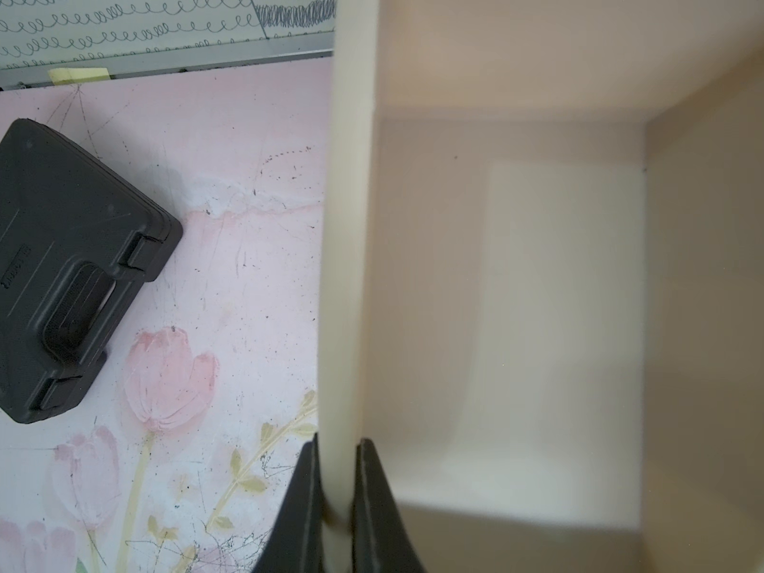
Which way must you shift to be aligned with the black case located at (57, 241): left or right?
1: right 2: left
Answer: 2
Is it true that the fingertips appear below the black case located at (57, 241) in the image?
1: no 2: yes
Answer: 2
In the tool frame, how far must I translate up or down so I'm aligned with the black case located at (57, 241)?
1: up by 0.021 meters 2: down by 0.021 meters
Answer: 2
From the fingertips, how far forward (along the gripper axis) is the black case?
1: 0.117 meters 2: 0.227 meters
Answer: 2
